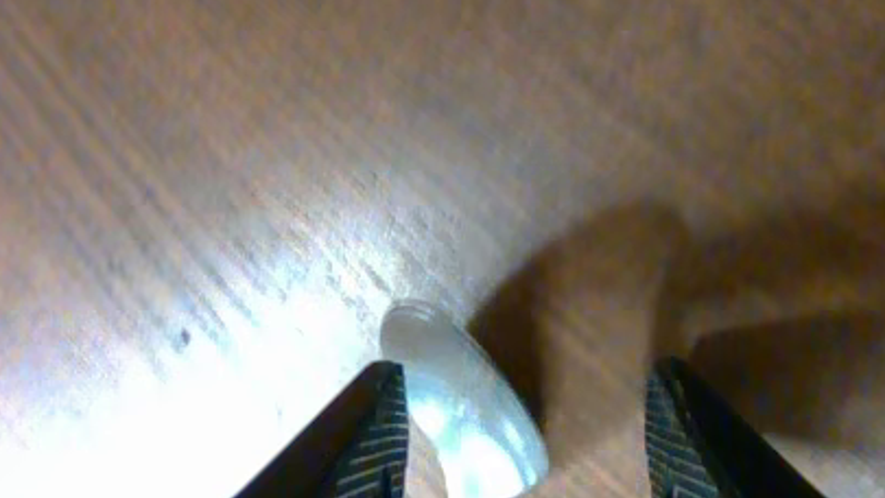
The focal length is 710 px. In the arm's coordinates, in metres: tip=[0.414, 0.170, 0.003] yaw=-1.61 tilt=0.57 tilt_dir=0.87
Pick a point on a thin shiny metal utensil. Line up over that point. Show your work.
Thin shiny metal utensil: at (470, 416)
Where the gripper would land: (563, 362)
Offset right in the picture ~ -0.014 m
Offset up in the picture ~ -0.011 m
Picture right, in the arm's axes = (cos(yaw), sin(yaw)) = (cos(-1.61), sin(-1.61)) = (-0.039, -0.999)
Picture up, in the arm's axes = (-sin(yaw), cos(yaw)) = (0.999, -0.039)
Move = offset right * picture right + offset up * picture up = -0.014 * (-0.039, -0.999) + (-0.011) * (0.999, -0.039) = (-0.010, 0.014) m
New position = tip + move = (0.414, 0.170) + (-0.010, 0.014) = (0.404, 0.184) m
Distance to move = sqrt((-0.010)**2 + 0.014**2) = 0.017 m
Lined up to begin with (within 0.02 m)? 0.017 < 0.02, so yes
